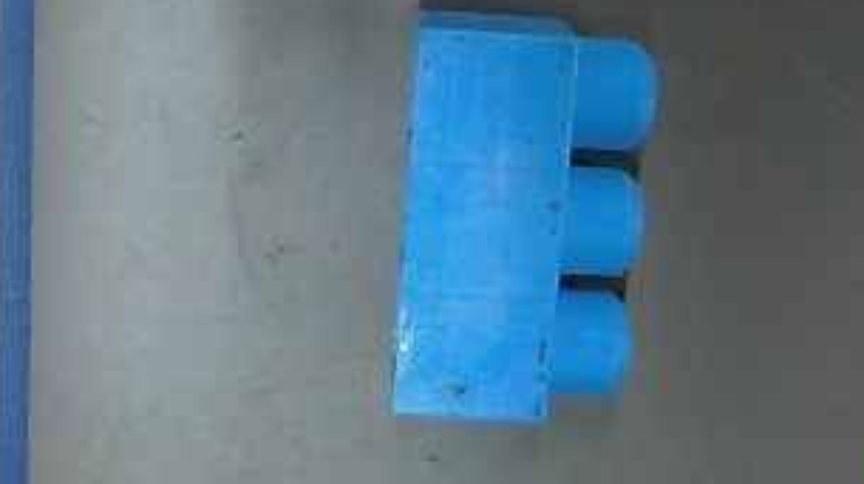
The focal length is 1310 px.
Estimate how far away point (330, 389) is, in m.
0.35
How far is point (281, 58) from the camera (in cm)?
33.0
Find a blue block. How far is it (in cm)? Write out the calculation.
Pixel: (514, 250)
Edges: (510, 420), (541, 19)
Span in pixels = sqrt((541 - 510)^2 + (420 - 19)^2) = 402 px
Actual span: about 9.7 cm
Distance = focal length * actual span / span in pixels = 1310 * 9.7 / 402 = 31.6 cm
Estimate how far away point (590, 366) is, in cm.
32.0
